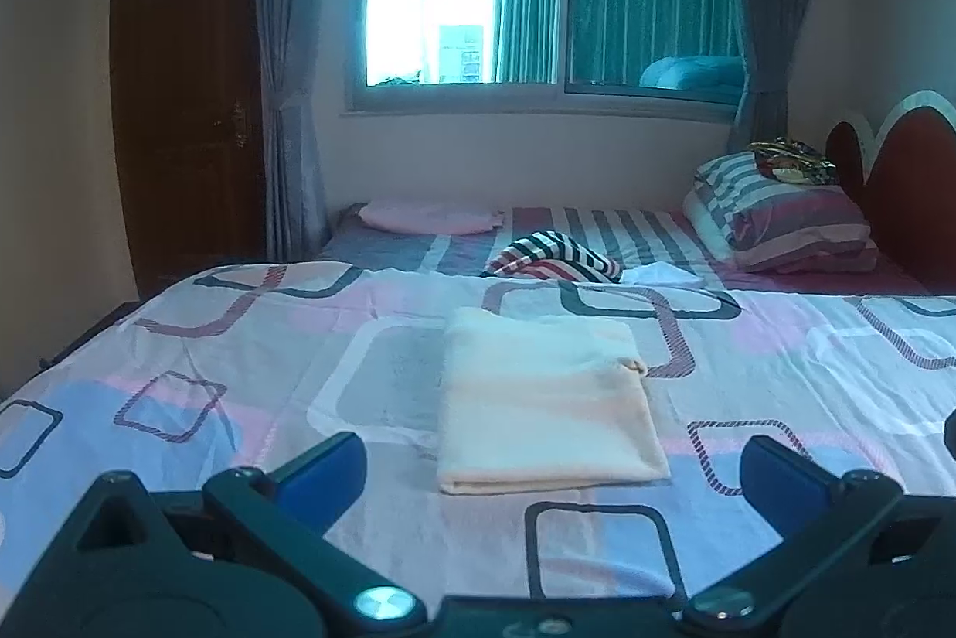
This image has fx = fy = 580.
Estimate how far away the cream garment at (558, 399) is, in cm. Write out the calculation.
Physical size ≈ 18.1 cm
Opposite edges: (441, 402), (648, 398)
Size in pixels = √((648 - 441)² + (402 - 398)²) = 207 px
Distance from the camera = focal length · physical size / size in pixels = 580 · 18.1 / 207 = 50.7 cm
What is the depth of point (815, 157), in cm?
181.3
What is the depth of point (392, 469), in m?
0.441
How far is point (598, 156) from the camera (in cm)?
219.8
